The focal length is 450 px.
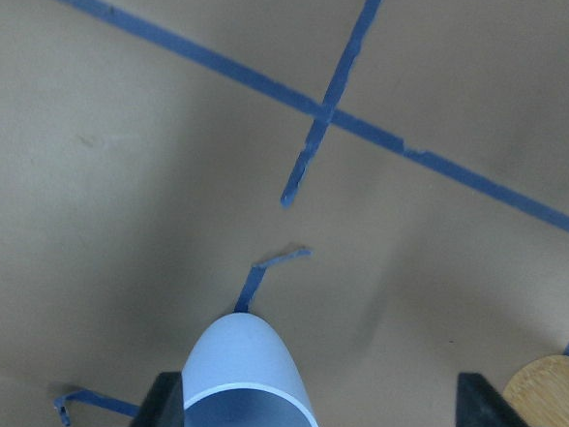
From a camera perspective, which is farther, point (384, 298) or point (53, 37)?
point (384, 298)

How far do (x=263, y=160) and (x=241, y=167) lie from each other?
0.02m

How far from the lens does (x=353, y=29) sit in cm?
33.9

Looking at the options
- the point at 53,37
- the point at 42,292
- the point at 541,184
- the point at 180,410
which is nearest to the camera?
the point at 180,410

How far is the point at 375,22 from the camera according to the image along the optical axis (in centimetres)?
34.0

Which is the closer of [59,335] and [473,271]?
[59,335]

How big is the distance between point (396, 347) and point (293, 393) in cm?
17.3

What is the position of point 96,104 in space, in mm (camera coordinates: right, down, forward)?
(-139, -81, 331)

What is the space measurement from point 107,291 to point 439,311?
28.0 centimetres

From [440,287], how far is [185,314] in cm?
21.8

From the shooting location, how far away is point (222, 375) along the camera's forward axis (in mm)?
250

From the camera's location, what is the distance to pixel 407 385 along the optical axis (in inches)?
15.82

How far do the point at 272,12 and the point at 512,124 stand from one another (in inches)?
8.31

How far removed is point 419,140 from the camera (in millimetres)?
358

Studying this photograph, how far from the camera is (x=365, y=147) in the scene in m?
0.35

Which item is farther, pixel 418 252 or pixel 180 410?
pixel 418 252

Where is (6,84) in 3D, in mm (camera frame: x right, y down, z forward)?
(-201, -93, 323)

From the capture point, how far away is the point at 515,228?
1.254 feet

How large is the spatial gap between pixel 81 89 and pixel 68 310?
17.3 centimetres

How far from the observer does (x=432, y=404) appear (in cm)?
40.6

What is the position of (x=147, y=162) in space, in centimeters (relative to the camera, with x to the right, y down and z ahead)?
(-10.4, -3.9, 34.1)

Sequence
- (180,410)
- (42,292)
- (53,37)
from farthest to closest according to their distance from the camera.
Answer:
(42,292), (53,37), (180,410)

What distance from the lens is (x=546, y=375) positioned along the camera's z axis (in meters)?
0.38
